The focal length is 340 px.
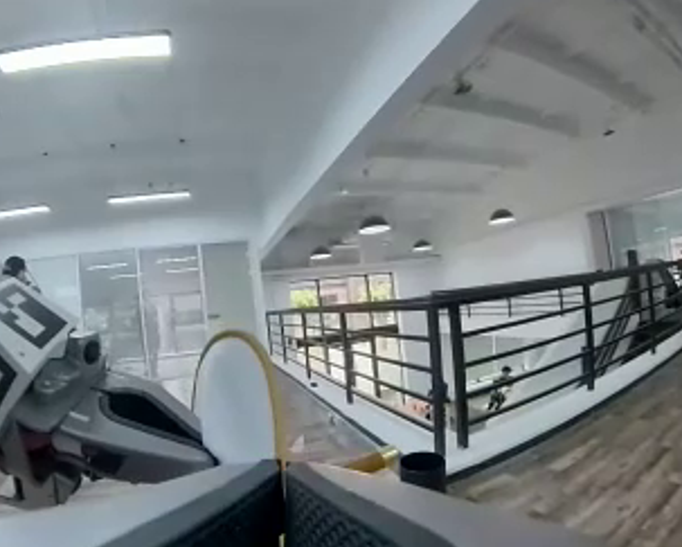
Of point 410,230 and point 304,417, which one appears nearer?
point 304,417

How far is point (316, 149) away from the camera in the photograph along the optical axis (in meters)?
3.12

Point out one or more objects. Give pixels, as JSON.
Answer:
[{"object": "raised slipper", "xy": [226, 392]}]

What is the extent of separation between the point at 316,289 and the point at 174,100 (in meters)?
4.22

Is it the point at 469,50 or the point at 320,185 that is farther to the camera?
the point at 320,185

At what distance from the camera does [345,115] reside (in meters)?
2.46

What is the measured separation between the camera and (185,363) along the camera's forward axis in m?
5.29

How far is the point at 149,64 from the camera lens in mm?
2843

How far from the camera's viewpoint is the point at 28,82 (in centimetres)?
237.2

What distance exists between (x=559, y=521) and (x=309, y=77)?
382.8 centimetres

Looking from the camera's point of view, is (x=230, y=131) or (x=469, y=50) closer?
(x=469, y=50)

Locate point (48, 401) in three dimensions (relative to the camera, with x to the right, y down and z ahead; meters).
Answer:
(-0.187, 0.083, 0.161)

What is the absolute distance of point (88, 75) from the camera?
105.20 inches

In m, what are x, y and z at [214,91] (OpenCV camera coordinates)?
(-1.425, -2.180, 3.573)

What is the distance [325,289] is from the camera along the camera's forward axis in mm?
6715

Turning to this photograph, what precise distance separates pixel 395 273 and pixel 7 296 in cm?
716.8

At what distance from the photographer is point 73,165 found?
14.175ft

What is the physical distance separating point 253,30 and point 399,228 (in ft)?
16.10
